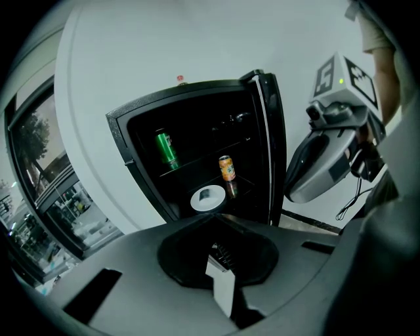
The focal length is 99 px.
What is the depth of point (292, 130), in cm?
45.9
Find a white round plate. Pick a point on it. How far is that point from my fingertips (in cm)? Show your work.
Where the fingertips would meet: at (218, 212), depth ≈ 11.0 cm
White round plate: at (208, 198), depth ≈ 38.0 cm
Forward = object depth - fingertip depth = 38.0 - 11.0 = 27.0 cm
Right of the fingertips ≈ -2.1 cm
Down from the fingertips ≈ 7.0 cm
Total distance = √(forward² + right² + down²) = √(27.0² + (-2.1)² + 7.0²) = 28.0 cm
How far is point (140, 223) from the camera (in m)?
0.481
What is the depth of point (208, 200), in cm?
37.7
